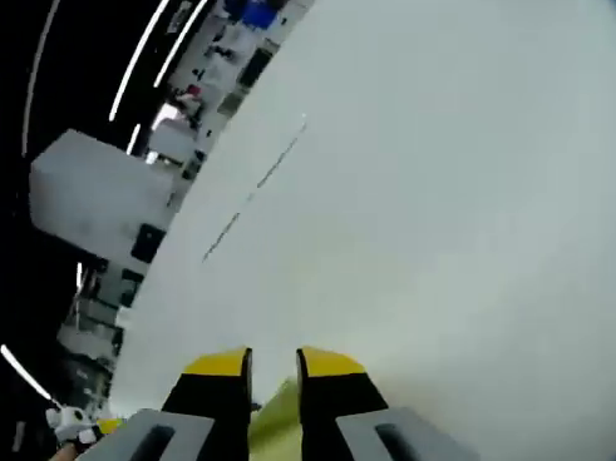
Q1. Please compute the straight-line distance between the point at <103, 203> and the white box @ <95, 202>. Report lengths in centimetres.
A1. 10.7cm

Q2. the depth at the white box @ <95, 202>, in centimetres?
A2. 225.1cm

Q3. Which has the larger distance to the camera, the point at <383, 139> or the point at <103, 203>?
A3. The point at <103, 203>

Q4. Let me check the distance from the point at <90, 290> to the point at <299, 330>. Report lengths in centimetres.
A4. 707.3cm

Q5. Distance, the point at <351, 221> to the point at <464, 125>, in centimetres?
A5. 10.1cm

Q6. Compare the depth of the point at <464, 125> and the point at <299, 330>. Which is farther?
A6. The point at <299, 330>

